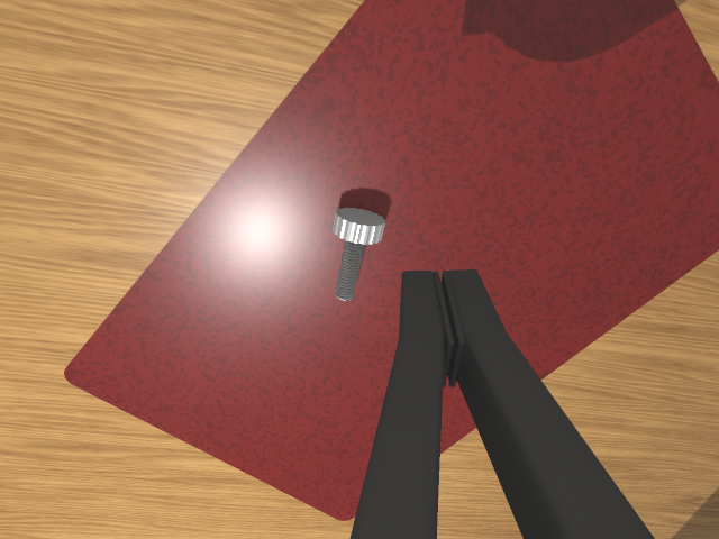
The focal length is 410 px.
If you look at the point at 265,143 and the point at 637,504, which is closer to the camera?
the point at 265,143

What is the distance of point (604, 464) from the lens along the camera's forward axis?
0.367 meters

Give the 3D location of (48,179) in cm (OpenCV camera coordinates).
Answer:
(-16.9, -4.9, 22.3)

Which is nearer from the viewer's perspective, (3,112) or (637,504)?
(3,112)

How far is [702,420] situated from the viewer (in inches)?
13.79

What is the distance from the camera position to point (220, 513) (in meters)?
0.357

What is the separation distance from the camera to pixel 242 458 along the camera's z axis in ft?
1.076

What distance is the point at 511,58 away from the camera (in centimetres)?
21.3

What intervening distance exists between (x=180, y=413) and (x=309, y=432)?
0.097 metres

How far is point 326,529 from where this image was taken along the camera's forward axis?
0.378 metres

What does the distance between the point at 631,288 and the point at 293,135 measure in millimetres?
247

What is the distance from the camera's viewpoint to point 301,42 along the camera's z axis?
0.666ft

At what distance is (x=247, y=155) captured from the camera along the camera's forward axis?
22.4 cm

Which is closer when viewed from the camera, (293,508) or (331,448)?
(331,448)

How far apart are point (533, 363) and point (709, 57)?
0.211 m

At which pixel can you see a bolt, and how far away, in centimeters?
(358,233), 21.9 centimeters

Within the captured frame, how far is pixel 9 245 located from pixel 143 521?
0.261m

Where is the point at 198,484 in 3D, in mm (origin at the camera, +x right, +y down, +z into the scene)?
(-133, 178, 339)
